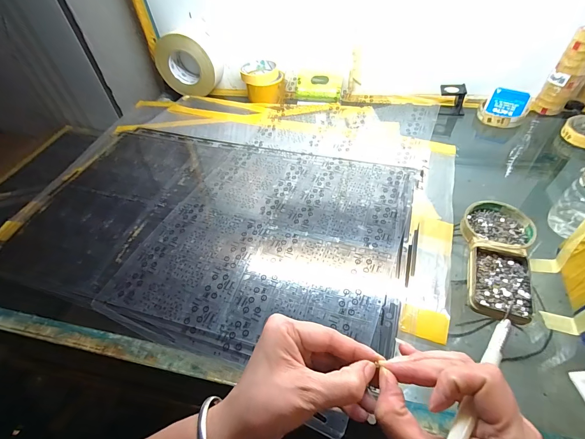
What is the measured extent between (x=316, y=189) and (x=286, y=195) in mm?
49

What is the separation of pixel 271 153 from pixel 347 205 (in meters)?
0.19

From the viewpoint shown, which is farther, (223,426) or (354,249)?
(354,249)

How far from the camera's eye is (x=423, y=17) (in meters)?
0.68

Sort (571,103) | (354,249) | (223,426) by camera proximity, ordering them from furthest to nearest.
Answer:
(571,103) > (354,249) > (223,426)

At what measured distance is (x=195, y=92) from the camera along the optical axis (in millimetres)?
740

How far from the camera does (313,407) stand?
194 mm

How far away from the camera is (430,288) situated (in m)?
0.35

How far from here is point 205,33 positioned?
0.70 meters

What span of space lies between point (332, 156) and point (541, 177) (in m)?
0.62

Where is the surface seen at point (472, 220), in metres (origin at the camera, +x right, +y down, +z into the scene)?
(0.252, 0.002, 0.425)

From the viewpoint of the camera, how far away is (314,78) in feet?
2.17

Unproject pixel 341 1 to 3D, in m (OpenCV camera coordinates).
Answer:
(0.112, -0.502, 0.696)

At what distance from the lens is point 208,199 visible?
48.3cm

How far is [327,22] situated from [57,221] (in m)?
0.70

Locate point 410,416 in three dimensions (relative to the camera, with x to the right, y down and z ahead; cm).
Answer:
(7.5, 12.5, 19.2)

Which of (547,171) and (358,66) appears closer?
(358,66)

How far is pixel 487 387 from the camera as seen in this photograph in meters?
0.17

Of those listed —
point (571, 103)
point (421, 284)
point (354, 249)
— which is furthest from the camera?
point (571, 103)

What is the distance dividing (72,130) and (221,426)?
121.8 centimetres

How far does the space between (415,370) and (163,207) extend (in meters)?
0.41

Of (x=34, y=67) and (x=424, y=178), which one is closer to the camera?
(x=424, y=178)

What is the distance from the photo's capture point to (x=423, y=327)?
1.074ft
